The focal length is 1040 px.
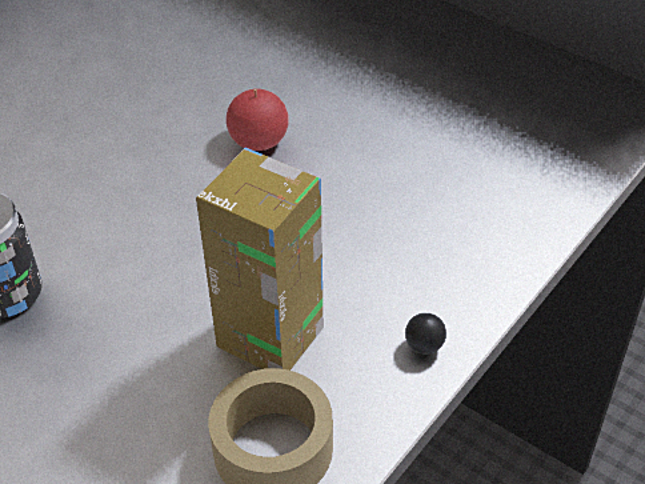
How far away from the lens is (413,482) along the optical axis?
72.84 inches

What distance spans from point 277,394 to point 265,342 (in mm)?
50

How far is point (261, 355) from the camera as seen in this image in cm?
96.9

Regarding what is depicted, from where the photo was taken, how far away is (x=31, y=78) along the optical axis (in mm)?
1299

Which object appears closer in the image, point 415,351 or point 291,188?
point 291,188

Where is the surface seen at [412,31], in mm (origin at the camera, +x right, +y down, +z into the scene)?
(117, -273, 1359)

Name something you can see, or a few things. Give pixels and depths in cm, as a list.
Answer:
- box (263, 259): 86.6 cm
- ball (425, 334): 96.8 cm

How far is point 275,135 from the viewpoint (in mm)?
1167

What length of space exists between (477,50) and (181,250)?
0.488 metres

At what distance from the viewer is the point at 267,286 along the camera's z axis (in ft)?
2.915

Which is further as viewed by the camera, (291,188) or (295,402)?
(295,402)

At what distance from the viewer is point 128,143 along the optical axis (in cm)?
121.2

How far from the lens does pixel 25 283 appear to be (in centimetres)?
101.6

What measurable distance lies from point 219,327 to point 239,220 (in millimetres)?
164

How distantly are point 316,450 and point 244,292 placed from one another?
151 mm

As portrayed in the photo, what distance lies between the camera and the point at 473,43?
134.0 centimetres

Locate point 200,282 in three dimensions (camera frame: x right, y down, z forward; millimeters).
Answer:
(-124, 41, 1063)
